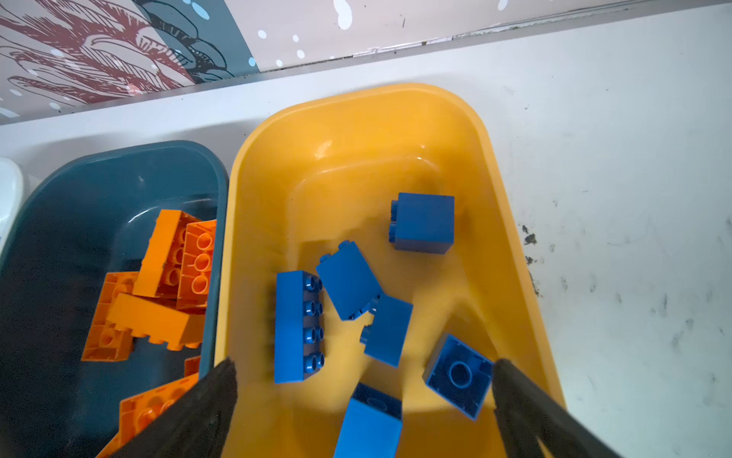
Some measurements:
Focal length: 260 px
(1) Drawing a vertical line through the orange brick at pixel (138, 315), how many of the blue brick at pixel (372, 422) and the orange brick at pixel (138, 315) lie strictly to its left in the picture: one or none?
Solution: none
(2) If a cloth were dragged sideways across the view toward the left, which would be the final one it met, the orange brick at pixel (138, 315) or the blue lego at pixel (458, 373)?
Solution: the orange brick
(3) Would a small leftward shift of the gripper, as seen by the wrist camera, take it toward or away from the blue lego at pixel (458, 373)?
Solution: away from
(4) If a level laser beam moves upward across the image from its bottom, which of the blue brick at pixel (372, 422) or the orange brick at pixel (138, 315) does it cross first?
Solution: the blue brick
